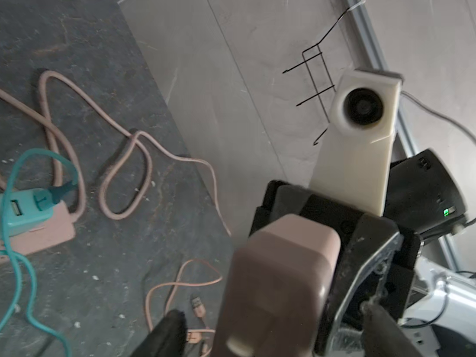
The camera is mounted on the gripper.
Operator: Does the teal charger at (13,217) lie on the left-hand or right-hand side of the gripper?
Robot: left
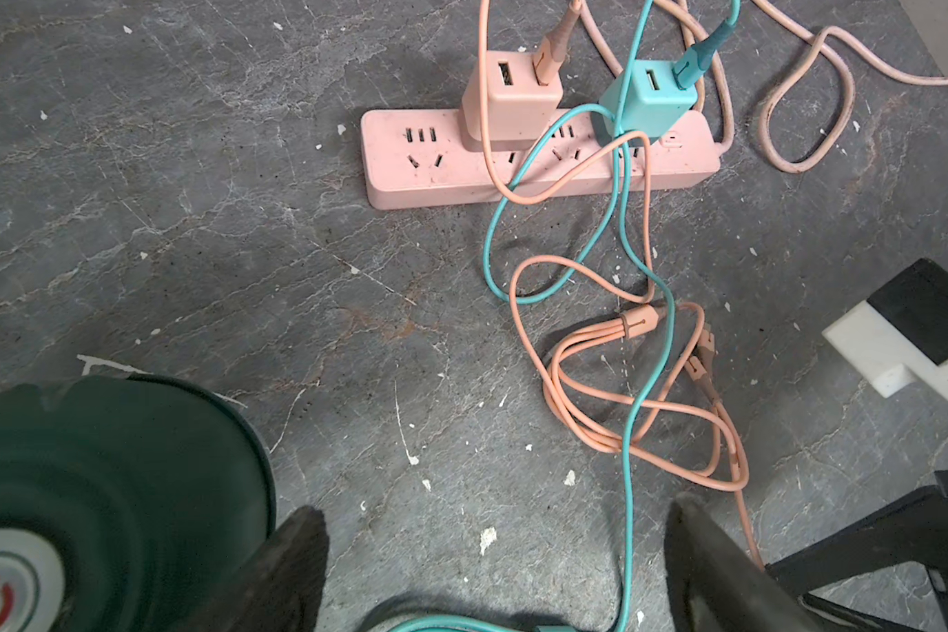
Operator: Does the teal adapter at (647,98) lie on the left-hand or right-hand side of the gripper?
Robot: right
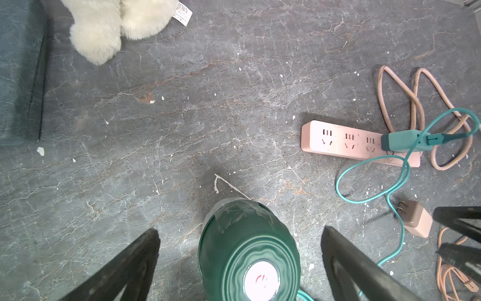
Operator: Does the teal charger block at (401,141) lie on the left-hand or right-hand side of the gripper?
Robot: right
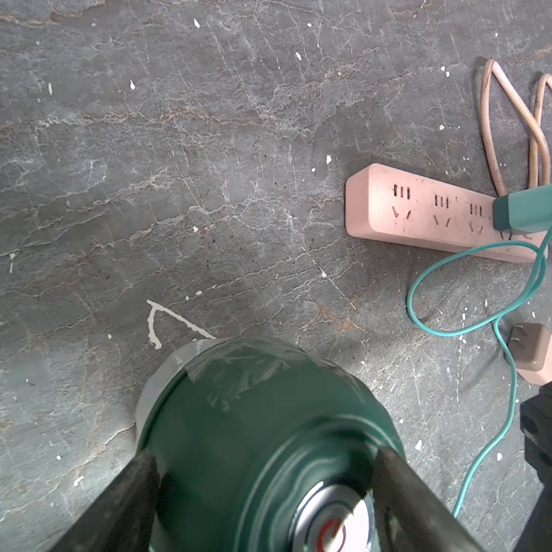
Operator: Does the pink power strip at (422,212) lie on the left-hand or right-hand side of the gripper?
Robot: right
